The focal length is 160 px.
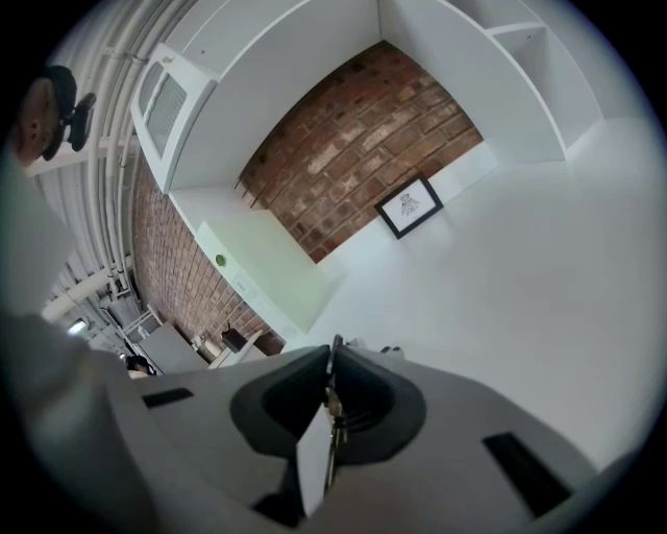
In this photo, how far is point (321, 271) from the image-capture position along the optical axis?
1.672ft

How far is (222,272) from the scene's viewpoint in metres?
0.29

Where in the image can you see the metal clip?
(334, 408)

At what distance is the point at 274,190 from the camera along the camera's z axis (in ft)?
1.71

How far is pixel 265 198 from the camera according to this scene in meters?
0.54

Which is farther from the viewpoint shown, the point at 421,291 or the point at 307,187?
the point at 307,187

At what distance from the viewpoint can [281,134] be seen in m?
0.43

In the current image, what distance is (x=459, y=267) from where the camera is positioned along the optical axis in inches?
6.69

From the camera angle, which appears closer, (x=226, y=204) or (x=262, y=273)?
(x=262, y=273)

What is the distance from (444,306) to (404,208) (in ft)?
1.00

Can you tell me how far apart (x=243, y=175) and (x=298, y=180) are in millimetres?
249

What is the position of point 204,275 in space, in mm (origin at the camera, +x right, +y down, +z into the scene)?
(-841, 44, 826)

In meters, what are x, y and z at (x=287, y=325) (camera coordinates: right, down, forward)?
(-0.105, 0.121, 0.313)

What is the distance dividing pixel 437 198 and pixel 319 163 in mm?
372

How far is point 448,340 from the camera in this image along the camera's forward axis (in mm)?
113

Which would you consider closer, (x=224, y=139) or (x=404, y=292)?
(x=404, y=292)

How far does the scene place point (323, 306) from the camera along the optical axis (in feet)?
1.28

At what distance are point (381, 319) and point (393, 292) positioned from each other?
0.05 meters

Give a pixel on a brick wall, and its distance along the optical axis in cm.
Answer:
(354, 137), 39.8 cm
